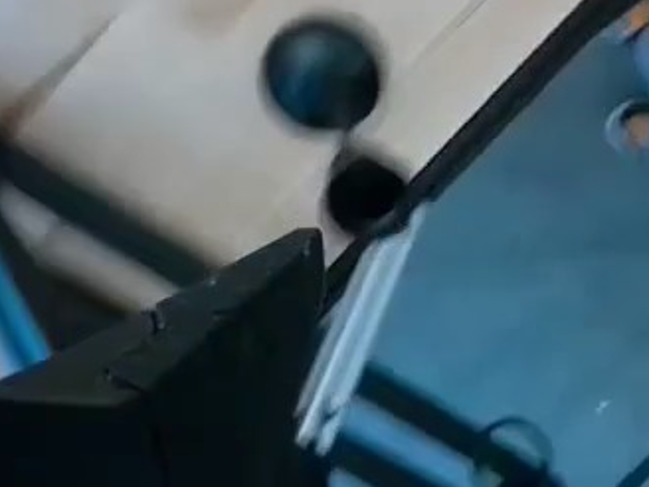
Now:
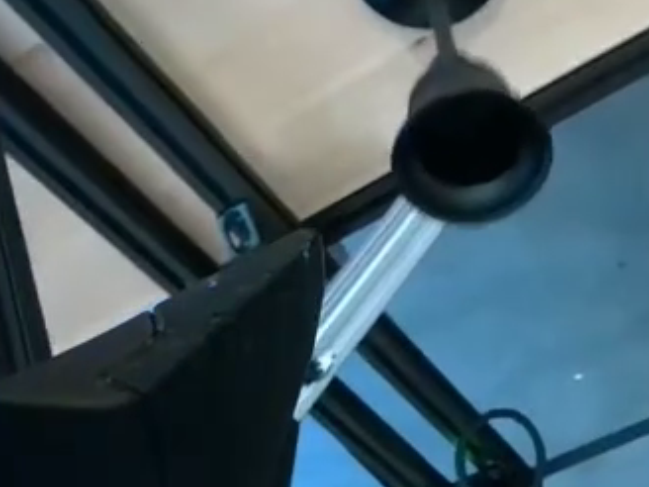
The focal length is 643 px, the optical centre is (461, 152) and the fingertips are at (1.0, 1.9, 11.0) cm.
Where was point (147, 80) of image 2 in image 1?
[140, 233]
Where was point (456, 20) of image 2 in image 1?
[357, 121]
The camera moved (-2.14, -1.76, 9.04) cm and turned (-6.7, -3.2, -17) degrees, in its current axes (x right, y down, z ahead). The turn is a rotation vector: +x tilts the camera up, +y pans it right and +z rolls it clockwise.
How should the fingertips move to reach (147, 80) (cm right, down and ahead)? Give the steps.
In image 1: (140, 233)
Lens distortion: small
Without the rotation = (140, 233) rotated by (6.7, 3.2, 17) degrees = (185, 68)
Parallax in x = 185 - 147 = 38 px
Pixels from centre = 185 - 461 = -276 px
Depth = (focal length · move right - pixels from centre · move ahead) / parallax = (643 · (-2.14) - (-276) · 9.04) / 38 = (-1376.02 - (-2495.04)) / 38 = 1119.02 / 38 = 29.4 cm
Right of the camera = (x - centre x) · depth / focal length = (147 - 461) · 29.4 / 643 = -14.4 cm
Down from the camera = (y - centre y) · depth / focal length = (80 - 152) · 29.4 / 643 = -3.3 cm
From the fingertips = (right, down, depth) - fingertips = (-14.4, -3.3, 29.4) - (1.0, 1.9, 11.0) = (-15.4, -5.2, 18.4) cm
Between the fingers? no
